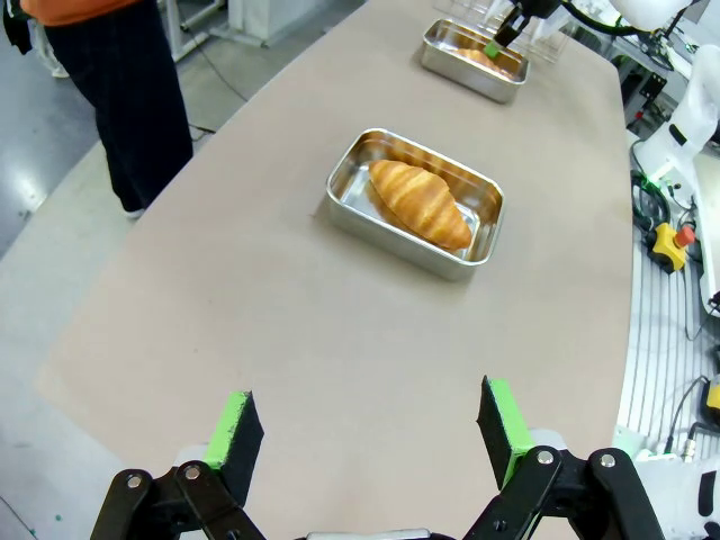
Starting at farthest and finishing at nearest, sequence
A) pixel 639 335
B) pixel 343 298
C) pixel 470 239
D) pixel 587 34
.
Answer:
pixel 587 34
pixel 639 335
pixel 470 239
pixel 343 298

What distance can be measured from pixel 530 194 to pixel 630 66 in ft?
6.679

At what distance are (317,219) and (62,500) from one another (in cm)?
121.8

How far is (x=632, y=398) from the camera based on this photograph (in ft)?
1.879

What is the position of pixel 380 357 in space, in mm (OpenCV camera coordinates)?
(12, 64, 391)

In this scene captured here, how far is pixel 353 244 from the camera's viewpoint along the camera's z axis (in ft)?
1.443

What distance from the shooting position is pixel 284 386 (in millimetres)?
361

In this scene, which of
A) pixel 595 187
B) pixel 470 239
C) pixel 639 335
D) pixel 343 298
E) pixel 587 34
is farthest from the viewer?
pixel 587 34

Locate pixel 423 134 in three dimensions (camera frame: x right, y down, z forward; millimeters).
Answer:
(77, -219, 537)

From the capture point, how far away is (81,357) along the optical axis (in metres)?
0.330

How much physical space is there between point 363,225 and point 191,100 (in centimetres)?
162.5

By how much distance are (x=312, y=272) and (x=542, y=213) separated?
32.8 cm

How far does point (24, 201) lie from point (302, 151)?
5.047 feet

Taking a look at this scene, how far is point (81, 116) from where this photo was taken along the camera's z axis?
1439 mm

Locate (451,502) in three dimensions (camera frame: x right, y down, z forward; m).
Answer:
(0.078, 0.198, 0.341)

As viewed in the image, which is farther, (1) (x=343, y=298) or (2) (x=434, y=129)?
(2) (x=434, y=129)

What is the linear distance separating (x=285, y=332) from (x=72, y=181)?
1.523 metres

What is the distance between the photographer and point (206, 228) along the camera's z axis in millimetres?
414

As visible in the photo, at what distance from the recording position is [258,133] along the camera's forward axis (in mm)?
484

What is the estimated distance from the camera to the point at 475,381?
0.398m

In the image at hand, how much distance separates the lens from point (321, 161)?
18.96 inches

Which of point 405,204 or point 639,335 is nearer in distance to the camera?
point 405,204

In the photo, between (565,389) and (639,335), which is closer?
(565,389)
